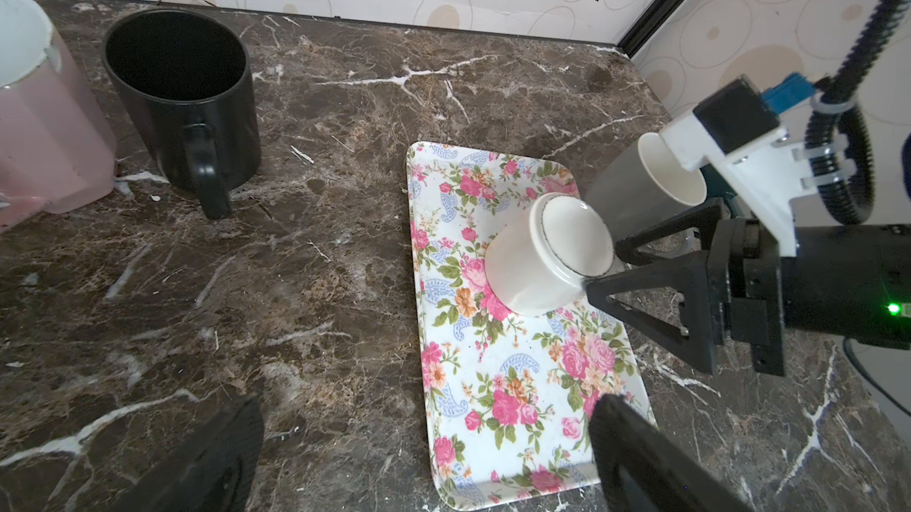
Input: Compared to the tray seen at (517,376), is the pink mug seen at (32,141) more to the left or to the right in this photo?
A) right
B) left
Output: B
Input: Compared to the tray seen at (517,376), is the black mug seen at (176,59) more to the left or to the right in this photo?
A) right
B) left
Output: B
Input: Would a 26 centimeters forward shift leave the gripper's fingertips beyond the pink mug seen at (32,141)?
A) Yes
B) No
Output: A
Input: If a person carried the tray seen at (517,376) to the pink mug seen at (32,141), would they be moving it farther from the camera or closer to the camera?
A) closer
B) farther
Output: A
Input: To land on the black mug seen at (176,59), should the pink mug seen at (32,141) move up or down on screen?
A) up
B) down
Output: A
Input: Starting from the tray seen at (517,376), which way in the image do you go to reach the black mug seen at (176,59): up or down?
A) up
B) down
Output: A
